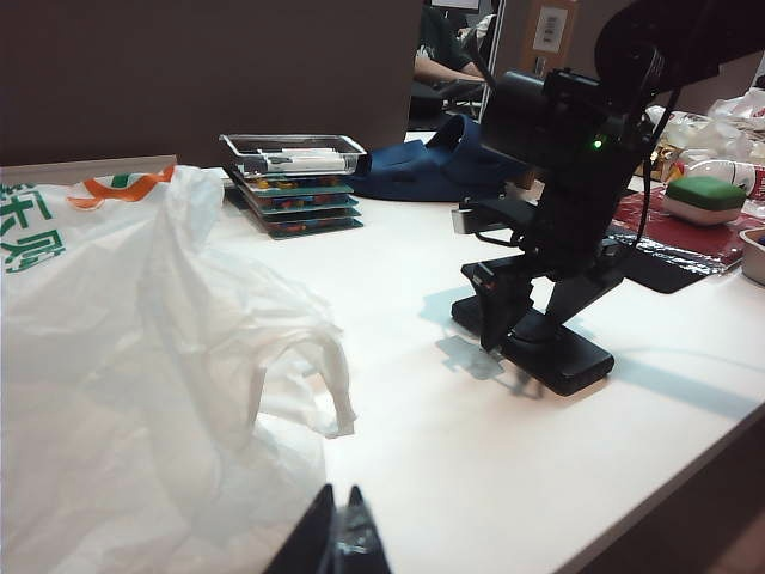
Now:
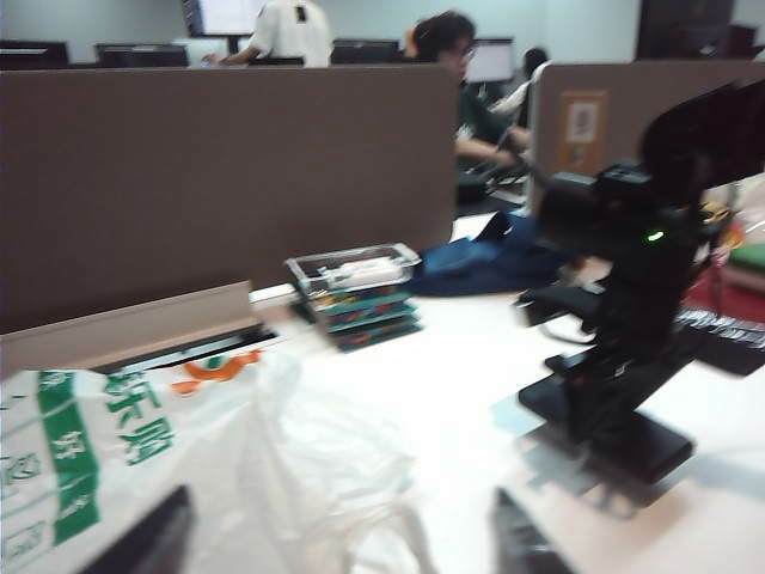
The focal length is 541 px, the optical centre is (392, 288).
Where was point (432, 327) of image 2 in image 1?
[372, 225]
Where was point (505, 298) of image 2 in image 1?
[449, 207]
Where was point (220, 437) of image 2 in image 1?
[119, 247]
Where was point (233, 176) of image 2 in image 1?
[165, 31]
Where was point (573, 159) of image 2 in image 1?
[534, 69]
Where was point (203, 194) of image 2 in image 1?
[129, 47]
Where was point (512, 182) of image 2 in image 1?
[469, 104]
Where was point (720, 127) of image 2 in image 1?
moved
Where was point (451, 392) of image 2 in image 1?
[386, 283]
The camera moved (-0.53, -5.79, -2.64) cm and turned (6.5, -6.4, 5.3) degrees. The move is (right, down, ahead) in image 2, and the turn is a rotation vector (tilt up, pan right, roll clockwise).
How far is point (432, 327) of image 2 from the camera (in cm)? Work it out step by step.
In image 1: (372, 225)
Lens distortion: small
Without the rotation = (372, 225) rotated by (-6.5, 6.4, -5.3) degrees = (430, 286)
Shift in y = 286 - 327 = -41 px
Pixels from centre = 286 - 288 = -2 px
Depth = (focal length × move down - pixels from centre × move ahead) / shift = (541 × (-5.79) - (-2) × (-2.64)) / (-41) = (-3132.39 - 5.28) / (-41) = -3137.67 / (-41) = 76.5 cm
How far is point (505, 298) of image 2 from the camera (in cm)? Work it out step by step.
In image 1: (449, 207)
Lens distortion: small
Without the rotation = (449, 207) rotated by (-6.5, 6.4, -5.3) degrees = (505, 260)
Shift in y = 260 - 298 = -38 px
Pixels from centre = 260 - 288 = -28 px
Depth = (focal length × move down - pixels from centre × move ahead) / shift = (541 × (-5.79) - (-28) × (-2.64)) / (-38) = (-3132.39 - 73.92) / (-38) = -3206.31 / (-38) = 84.4 cm
